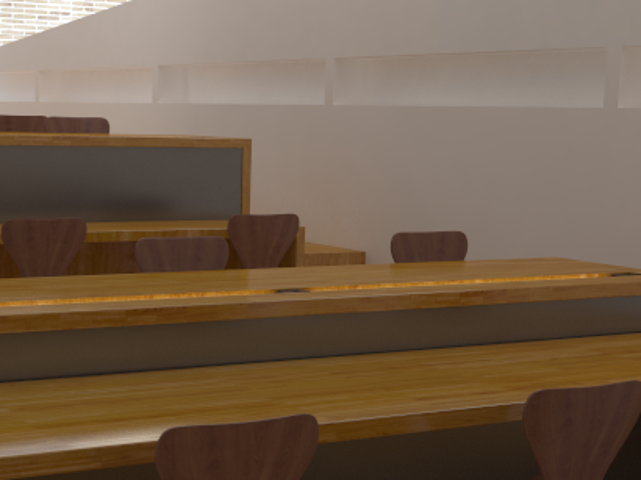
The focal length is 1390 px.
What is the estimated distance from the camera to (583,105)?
21.6 ft

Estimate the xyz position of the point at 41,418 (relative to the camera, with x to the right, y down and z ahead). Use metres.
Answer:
(-0.65, 0.41, 3.19)

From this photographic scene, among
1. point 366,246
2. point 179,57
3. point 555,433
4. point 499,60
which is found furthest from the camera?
point 179,57

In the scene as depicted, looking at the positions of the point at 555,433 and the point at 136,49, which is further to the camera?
the point at 136,49

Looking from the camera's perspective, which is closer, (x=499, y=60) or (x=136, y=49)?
(x=499, y=60)

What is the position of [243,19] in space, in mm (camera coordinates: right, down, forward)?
(-485, -1359, 8757)

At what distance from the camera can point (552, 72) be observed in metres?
6.76

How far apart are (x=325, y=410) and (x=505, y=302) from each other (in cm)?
130

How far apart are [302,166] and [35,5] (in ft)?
15.2

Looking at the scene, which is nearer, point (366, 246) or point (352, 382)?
point (352, 382)

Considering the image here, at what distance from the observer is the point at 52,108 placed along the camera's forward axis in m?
11.4

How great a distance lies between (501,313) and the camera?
454 cm

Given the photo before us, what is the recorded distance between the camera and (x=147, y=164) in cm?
692

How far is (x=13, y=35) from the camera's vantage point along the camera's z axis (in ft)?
40.6

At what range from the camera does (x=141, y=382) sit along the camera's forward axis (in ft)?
12.0

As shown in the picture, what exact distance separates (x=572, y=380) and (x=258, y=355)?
90cm

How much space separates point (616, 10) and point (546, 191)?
869mm

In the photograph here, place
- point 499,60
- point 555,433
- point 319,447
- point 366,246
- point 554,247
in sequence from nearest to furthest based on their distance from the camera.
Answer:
point 555,433, point 319,447, point 554,247, point 499,60, point 366,246

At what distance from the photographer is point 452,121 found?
7048 mm

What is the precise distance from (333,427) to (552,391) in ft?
1.73

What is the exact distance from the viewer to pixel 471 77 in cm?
727

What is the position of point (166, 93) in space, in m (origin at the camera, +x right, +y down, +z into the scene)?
(-1.08, -1.02, 9.80)

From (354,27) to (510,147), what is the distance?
147 centimetres
